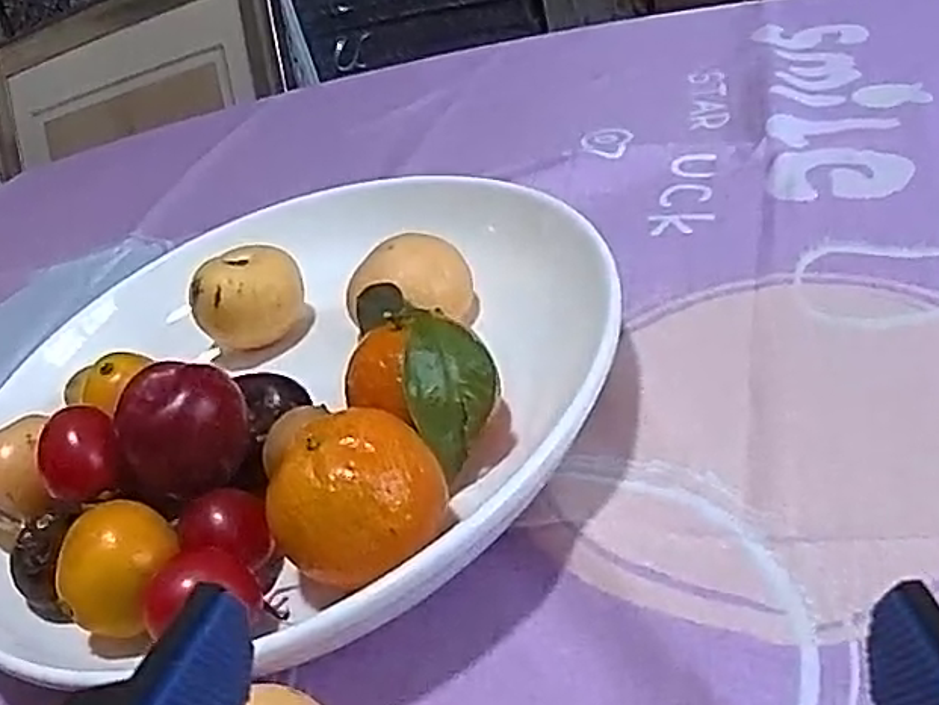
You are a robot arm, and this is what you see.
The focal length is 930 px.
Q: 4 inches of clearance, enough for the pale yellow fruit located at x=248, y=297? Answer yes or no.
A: yes
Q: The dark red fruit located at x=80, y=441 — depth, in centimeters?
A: That's 25.0 centimeters.
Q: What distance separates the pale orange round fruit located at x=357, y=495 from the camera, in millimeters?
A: It's roughly 220 millimeters from the lens.
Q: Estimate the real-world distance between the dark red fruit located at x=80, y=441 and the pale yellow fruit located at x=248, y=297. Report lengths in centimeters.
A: 10.4 centimeters
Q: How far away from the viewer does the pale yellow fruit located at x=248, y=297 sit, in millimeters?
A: The depth is 339 millimeters.
